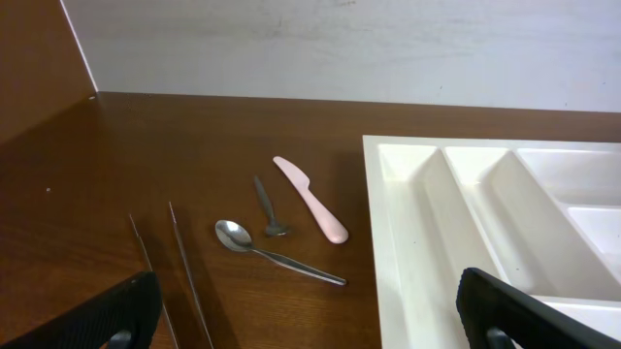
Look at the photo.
From the wrist camera, does the spoon at <234, 237> show up left or right of the gripper? Left
gripper has to go right for the tray at <501, 206>? Yes
If you want to line up with the thin metal utensil at <143, 248>, is it a left or a right move? Left
The spoon at <234, 237> is how far from the camera? 327 millimeters
